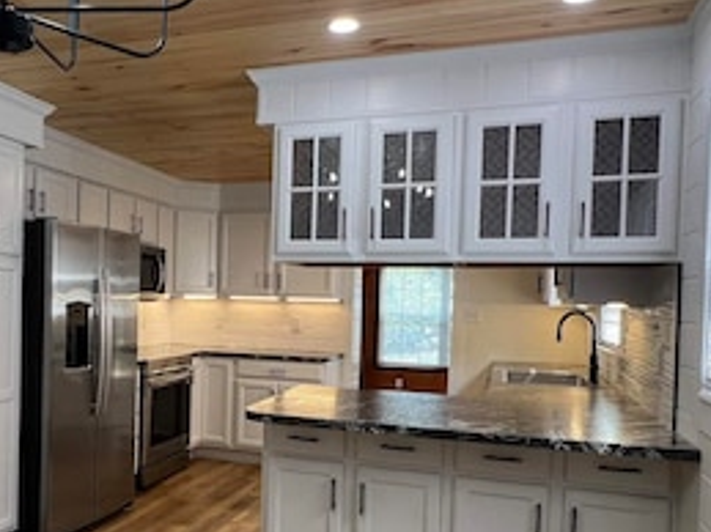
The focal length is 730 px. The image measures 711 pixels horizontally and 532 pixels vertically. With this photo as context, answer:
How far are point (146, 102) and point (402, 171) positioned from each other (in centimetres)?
140

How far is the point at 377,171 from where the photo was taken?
330 centimetres

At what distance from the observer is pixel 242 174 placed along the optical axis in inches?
230

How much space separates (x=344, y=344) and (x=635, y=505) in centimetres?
342

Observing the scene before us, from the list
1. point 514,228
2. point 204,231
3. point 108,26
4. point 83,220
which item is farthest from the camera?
point 204,231

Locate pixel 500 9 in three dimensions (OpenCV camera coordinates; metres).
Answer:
(0.46, -0.89, 2.80)

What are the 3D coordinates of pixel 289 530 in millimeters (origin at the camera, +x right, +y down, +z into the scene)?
(-313, 1166, 3103)

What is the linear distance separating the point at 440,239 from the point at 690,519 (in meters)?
1.36

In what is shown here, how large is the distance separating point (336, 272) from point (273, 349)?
88cm

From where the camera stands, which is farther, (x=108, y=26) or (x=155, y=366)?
(x=155, y=366)

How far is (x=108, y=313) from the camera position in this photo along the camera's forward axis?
404 cm

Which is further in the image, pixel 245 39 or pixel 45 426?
pixel 45 426

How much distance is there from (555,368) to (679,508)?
2.46m

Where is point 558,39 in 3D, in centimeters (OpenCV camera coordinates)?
(73, -86, 311)

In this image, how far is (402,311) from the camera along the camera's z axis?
6.24 m

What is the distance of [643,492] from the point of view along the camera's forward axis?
285 centimetres

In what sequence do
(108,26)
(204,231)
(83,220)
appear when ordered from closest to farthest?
1. (108,26)
2. (83,220)
3. (204,231)

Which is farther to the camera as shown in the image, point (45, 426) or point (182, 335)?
point (182, 335)

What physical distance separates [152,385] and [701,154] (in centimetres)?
353

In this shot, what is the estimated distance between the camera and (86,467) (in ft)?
12.6

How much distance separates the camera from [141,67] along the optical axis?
3.11 m

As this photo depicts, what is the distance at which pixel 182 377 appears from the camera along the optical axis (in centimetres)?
538

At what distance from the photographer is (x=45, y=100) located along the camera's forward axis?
360 centimetres
